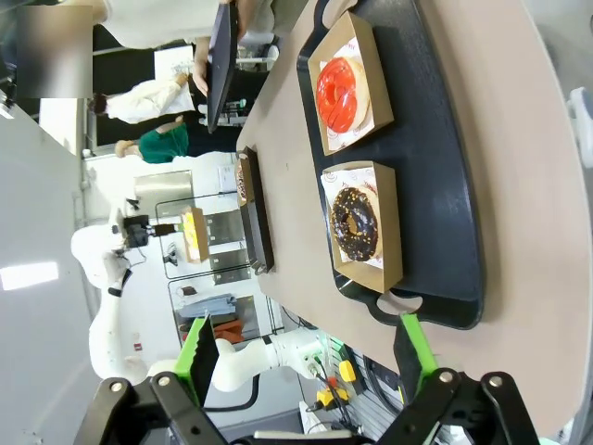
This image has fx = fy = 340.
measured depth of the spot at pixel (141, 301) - 155.4 in
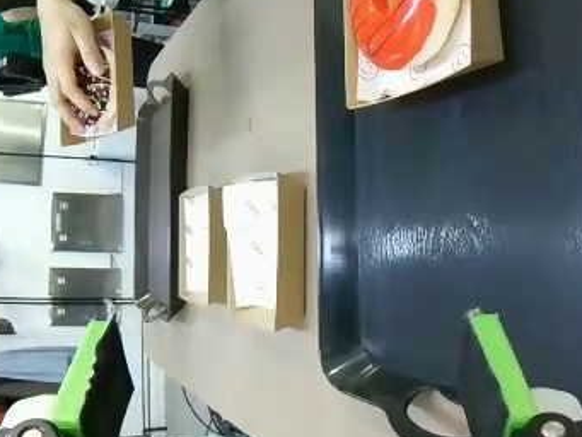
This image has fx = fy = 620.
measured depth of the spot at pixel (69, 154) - 160.2 in
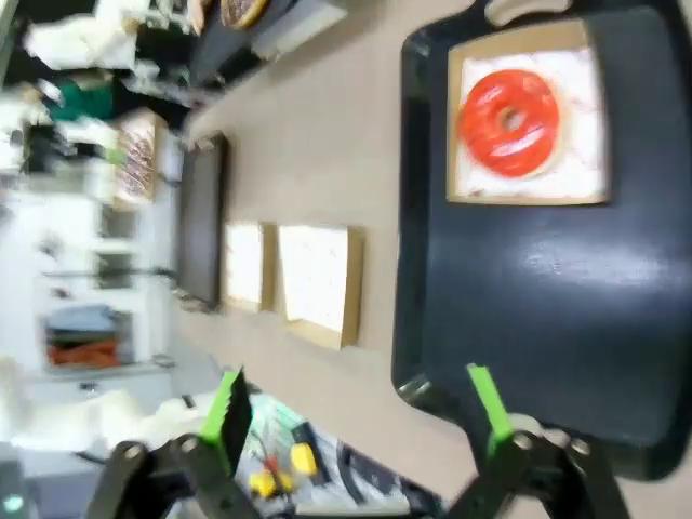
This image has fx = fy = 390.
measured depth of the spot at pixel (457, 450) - 13.8 in
